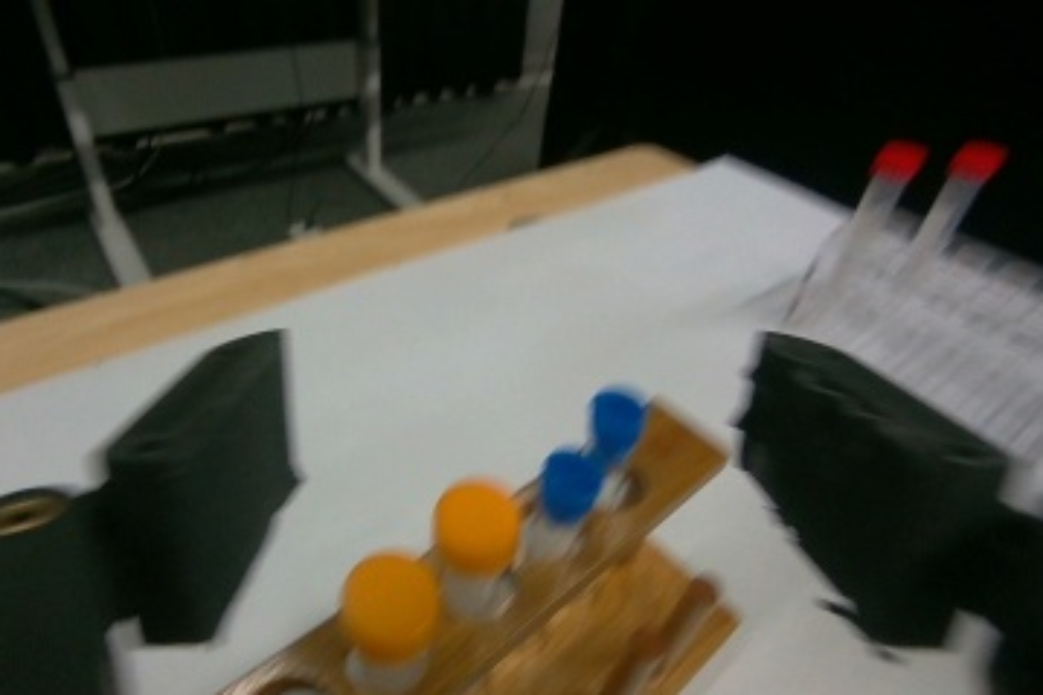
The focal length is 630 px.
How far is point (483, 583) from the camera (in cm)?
15.1
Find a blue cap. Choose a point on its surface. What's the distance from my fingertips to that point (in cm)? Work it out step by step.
Where the fingertips would meet: at (517, 386), depth ≈ 11.2 cm
Blue cap: at (573, 475), depth ≈ 16.5 cm
Ahead = object depth - fingertip depth = 16.5 - 11.2 = 5.3 cm
Right of the fingertips ≈ 2.0 cm
Down from the fingertips ≈ 2.6 cm
Distance = √(ahead² + right² + down²) = √(5.3² + 2.0² + 2.6²) = 6.2 cm
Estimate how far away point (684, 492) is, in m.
0.210
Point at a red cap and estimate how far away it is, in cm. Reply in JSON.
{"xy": [977, 158], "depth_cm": 35.8}
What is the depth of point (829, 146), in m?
1.012
